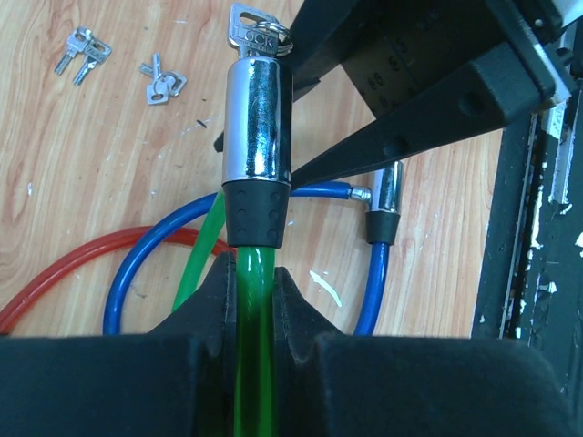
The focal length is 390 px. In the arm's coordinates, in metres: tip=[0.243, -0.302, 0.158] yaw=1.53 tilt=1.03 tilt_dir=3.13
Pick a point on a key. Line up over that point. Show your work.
Key: pixel (79, 38)
Where the gripper would land: (272, 278)
Offset right in the picture ≈ -0.161 m
Offset up in the picture ≈ 0.192 m
Picture right, in the arm's axes = (cos(yaw), sin(yaw)) = (cos(1.53), sin(1.53)) = (0.041, 0.999)
Picture up, in the arm's axes = (-sin(yaw), cos(yaw)) = (-0.999, 0.041)
Move = offset right · picture right + offset up · picture up = -0.161 · (0.041, 0.999) + 0.192 · (-0.999, 0.041) = (-0.198, -0.153) m
Target = tip + move = (0.243, -0.302) + (-0.198, -0.153) = (0.045, -0.455) m
Length of the move = √((-0.198)² + (-0.153)²) = 0.250 m
Already lined up (within 0.02 m)? 0.250 ≥ 0.02, so no
